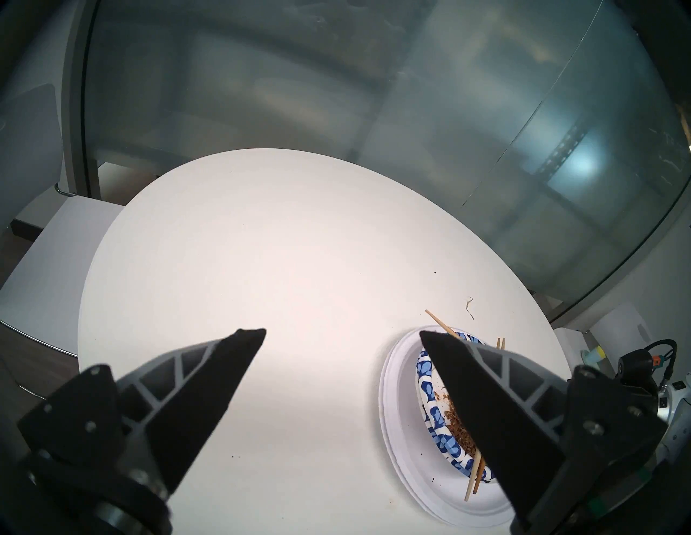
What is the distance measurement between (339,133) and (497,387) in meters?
0.873

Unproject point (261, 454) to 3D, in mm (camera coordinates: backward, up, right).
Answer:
(-213, -168, -73)

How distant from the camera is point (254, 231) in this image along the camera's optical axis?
1.318 feet

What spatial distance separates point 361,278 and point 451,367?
0.340 m

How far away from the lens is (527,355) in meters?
0.473

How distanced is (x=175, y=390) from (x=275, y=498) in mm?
209

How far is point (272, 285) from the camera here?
34.7 cm

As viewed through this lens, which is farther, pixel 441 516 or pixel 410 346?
pixel 410 346

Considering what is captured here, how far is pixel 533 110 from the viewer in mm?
730

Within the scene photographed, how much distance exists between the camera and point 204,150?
2.652 ft

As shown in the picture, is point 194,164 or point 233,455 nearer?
point 233,455

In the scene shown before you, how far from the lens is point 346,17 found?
0.573 m

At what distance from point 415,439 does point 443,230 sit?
22.00 inches

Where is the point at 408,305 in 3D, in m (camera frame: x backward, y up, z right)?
(-0.433, -0.065, 0.108)

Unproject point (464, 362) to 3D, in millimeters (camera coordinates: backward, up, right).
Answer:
(-84, -32, 40)

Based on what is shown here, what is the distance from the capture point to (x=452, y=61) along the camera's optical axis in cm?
65.3

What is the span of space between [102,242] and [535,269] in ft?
5.509

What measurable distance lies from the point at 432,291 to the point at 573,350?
1.287m

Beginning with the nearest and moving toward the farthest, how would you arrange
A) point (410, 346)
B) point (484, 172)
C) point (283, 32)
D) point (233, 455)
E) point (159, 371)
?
point (159, 371)
point (233, 455)
point (410, 346)
point (283, 32)
point (484, 172)

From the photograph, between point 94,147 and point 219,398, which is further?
point 94,147

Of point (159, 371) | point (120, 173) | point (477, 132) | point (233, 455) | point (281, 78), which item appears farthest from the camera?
point (120, 173)

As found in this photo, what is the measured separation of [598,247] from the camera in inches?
46.81

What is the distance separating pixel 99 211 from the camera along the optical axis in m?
0.616
